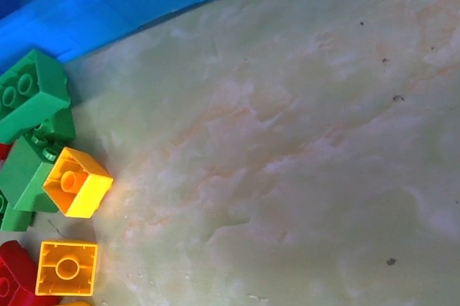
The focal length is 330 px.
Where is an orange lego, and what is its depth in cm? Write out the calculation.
Pixel: (77, 185)
Edges: (60, 209), (92, 159)
Apparent span = √((92 - 60)² + (209 - 159)²) = 59 px
Actual span ≈ 3.7 cm
Distance from the camera = focal length × actual span / apparent span = 330 × 3.7 / 59 = 20.7 cm
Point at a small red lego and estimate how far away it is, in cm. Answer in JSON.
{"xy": [8, 283], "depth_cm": 21.5}
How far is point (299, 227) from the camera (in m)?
0.156
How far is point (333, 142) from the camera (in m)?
0.154
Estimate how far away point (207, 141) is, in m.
0.185
